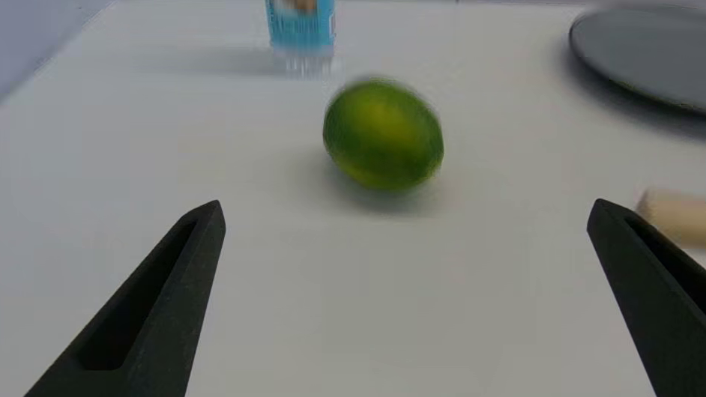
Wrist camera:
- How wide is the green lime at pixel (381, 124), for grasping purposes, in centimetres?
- Something like 7.6 cm.
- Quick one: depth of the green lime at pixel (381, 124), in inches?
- Estimated at 11.2 in.
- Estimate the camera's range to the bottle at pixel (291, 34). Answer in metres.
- 0.414 m.
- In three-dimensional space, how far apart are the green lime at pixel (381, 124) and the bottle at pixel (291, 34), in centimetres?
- I'd say 18.4 cm.
